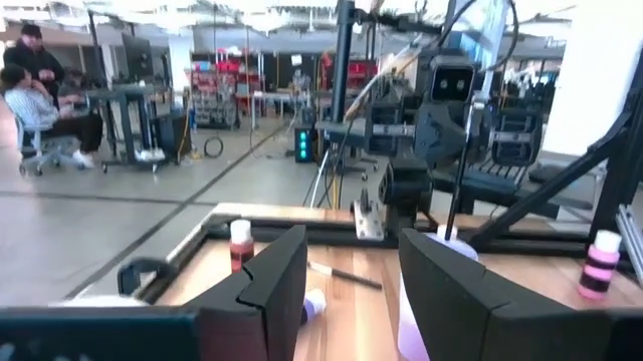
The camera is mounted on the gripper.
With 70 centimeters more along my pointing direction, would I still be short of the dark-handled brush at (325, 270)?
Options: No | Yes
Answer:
No
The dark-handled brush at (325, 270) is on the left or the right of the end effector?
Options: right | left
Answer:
left
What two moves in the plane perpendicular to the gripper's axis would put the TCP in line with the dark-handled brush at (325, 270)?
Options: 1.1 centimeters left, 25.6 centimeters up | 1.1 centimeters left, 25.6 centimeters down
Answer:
1.1 centimeters left, 25.6 centimeters down
